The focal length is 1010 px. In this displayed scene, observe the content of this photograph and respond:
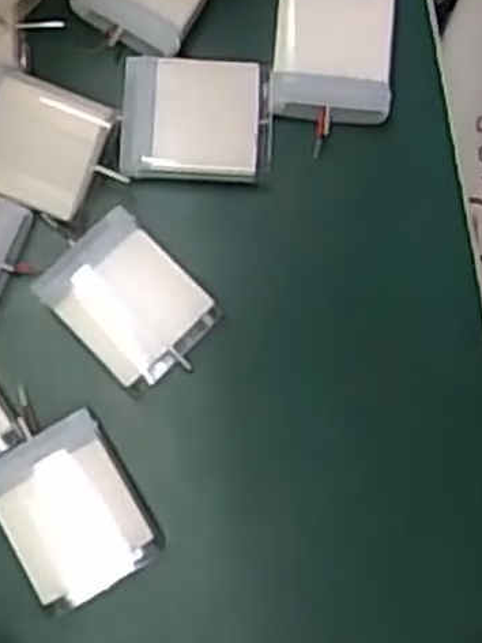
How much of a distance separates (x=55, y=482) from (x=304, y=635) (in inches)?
3.71

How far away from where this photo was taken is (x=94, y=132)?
321 mm

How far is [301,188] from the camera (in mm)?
359

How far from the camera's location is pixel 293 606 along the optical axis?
34.5cm

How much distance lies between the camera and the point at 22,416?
33.5 cm

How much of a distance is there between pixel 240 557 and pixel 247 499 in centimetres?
1.8

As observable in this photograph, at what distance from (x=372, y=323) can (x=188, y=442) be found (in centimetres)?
7.6

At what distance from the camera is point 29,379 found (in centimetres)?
34.3

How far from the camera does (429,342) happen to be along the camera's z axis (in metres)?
0.361

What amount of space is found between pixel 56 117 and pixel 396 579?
185mm

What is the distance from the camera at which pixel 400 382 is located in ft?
1.172

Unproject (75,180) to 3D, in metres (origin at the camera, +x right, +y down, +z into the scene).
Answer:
(-0.055, -0.046, 0.329)

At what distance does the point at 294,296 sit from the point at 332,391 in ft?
0.114

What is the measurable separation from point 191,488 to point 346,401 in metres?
0.060

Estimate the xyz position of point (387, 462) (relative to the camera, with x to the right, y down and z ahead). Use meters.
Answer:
(0.048, 0.045, 0.352)

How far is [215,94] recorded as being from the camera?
34.1 cm

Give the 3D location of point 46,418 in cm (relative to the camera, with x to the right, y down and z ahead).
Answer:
(-6.5, 3.2, 34.1)

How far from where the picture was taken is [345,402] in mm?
354
